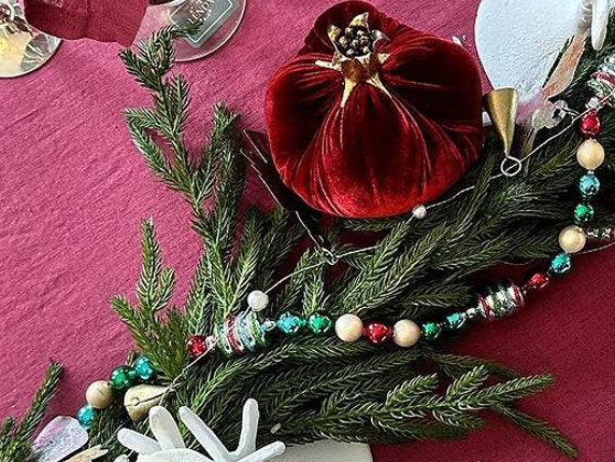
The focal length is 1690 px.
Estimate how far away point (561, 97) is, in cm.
94.3
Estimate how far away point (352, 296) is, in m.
0.929
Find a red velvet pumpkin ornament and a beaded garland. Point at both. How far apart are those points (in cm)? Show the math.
Red velvet pumpkin ornament: pixel (372, 113), depth ≈ 86.8 cm
Beaded garland: pixel (588, 155), depth ≈ 91.7 cm
Offset in the image plane ≈ 11.8 cm
Depth offset = 91.7 - 86.8 = 4.9 cm
Straight-line distance = √(offset in the image plane² + depth offset²) = √(11.8² + 4.9²) = 12.8 cm
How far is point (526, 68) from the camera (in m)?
0.979
